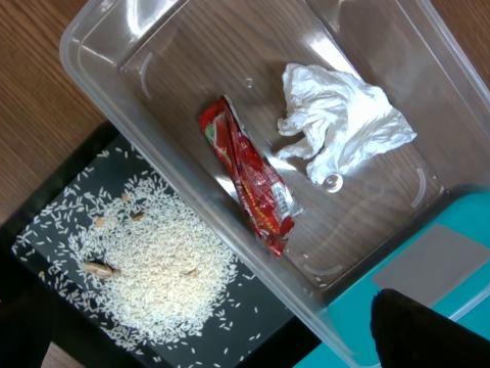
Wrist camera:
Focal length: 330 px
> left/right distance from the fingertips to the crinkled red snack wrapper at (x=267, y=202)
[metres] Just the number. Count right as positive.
0.045
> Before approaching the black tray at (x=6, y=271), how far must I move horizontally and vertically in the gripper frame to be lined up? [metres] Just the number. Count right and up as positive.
(-0.189, -0.128)
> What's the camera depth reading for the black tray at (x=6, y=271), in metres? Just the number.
0.296
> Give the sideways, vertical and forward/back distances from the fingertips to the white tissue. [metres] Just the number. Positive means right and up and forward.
(0.098, 0.009, 0.173)
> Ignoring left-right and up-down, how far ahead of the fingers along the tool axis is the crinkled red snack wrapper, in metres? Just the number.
0.183
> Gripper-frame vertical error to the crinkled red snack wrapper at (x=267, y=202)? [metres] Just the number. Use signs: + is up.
-0.069
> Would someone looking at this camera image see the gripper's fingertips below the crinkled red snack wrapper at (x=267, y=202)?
yes
